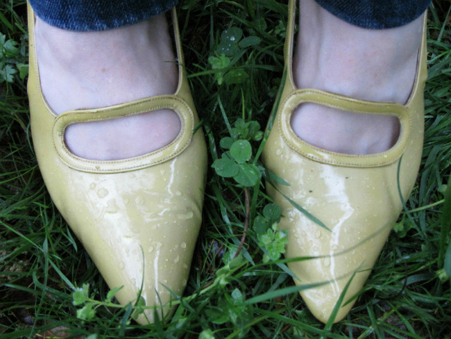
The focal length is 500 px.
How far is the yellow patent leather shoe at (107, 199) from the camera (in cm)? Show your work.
Edges: (173, 10), (173, 298)
Real size across the view ≈ 13.6 cm
Size in the image = 298 − 10 = 288 px
Distance from the camera = focal length × real size ÷ size in the image = 500 × 13.6 ÷ 288 = 23.6 cm
